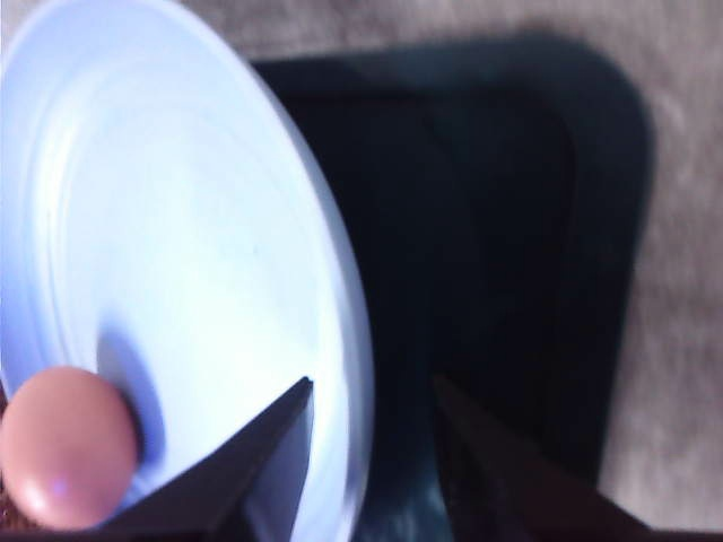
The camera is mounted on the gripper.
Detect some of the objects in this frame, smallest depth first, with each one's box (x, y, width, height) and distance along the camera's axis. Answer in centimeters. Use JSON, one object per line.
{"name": "black plastic tray", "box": [255, 34, 397, 507], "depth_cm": 10.9}
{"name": "brown egg", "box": [0, 367, 138, 163], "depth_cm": 17.7}

